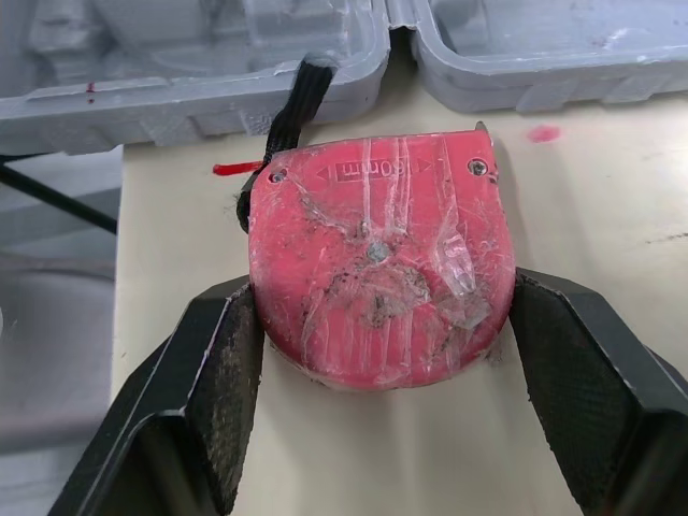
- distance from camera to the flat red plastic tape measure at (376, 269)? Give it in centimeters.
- 8.6 centimeters
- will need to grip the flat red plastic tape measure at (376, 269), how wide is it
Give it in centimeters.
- 5.7 centimeters
